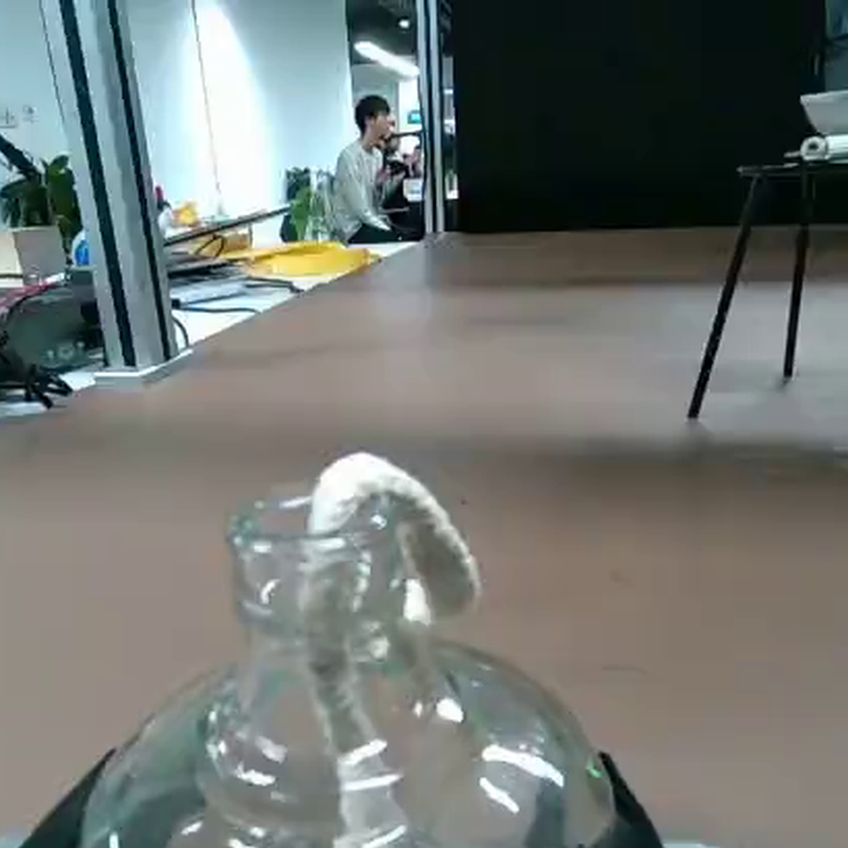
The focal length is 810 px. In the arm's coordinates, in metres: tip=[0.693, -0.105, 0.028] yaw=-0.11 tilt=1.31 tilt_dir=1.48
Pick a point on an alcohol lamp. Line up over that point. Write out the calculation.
Alcohol lamp: pixel (352, 776)
Where the gripper would land: (364, 768)
Offset right in the image ≈ 0.005 m
Offset up in the image ≈ -0.041 m
Image right, in the arm's axes = (cos(yaw), sin(yaw)) = (cos(-0.11), sin(-0.11)) = (0.994, -0.110)
Image up, in the arm's axes = (-sin(yaw), cos(yaw)) = (0.110, 0.994)
Move = offset right * image right + offset up * image up = 0.005 * (0.994, -0.110) + (-0.041) * (0.110, 0.994) = (0.000, -0.041) m
Target = tip + move = (0.693, -0.105) + (0.000, -0.041) = (0.693, -0.146) m
Distance to move = sqrt(0.000^2 + (-0.041)^2) = 0.041 m
Lined up to begin with (within 0.02 m)? 0.041 >= 0.02, so no
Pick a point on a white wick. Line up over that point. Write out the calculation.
White wick: pixel (441, 555)
Where the gripper would land: (364, 768)
Offset right in the image ≈ 0.019 m
Offset up in the image ≈ -0.004 m
Image right, in the arm's axes = (cos(yaw), sin(yaw)) = (cos(-0.11), sin(-0.11)) = (0.994, -0.110)
Image up, in the arm's axes = (-sin(yaw), cos(yaw)) = (0.110, 0.994)
Move = offset right * image right + offset up * image up = 0.019 * (0.994, -0.110) + (-0.004) * (0.110, 0.994) = (0.018, -0.006) m
Target = tip + move = (0.693, -0.105) + (0.018, -0.006) = (0.711, -0.111) m
Distance to move = sqrt(0.018^2 + (-0.006)^2) = 0.019 m
Lined up to begin with (within 0.02 m)? 0.019 < 0.02, so yes
